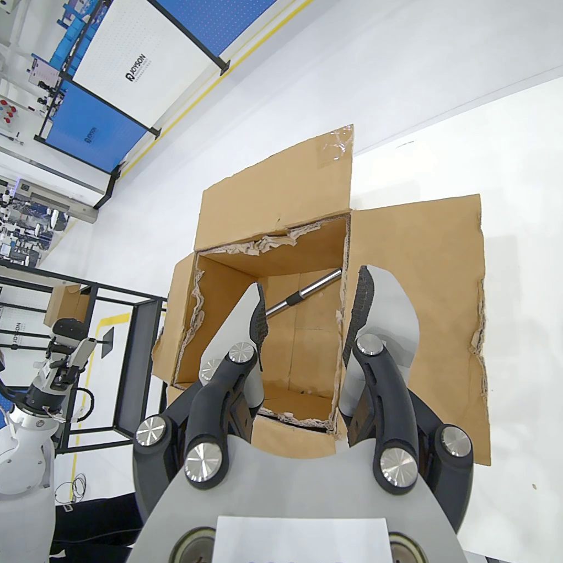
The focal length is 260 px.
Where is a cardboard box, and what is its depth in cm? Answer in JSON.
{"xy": [279, 223], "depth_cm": 35.2}
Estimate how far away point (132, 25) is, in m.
2.164
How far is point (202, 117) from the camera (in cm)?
258.5
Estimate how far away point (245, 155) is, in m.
1.920
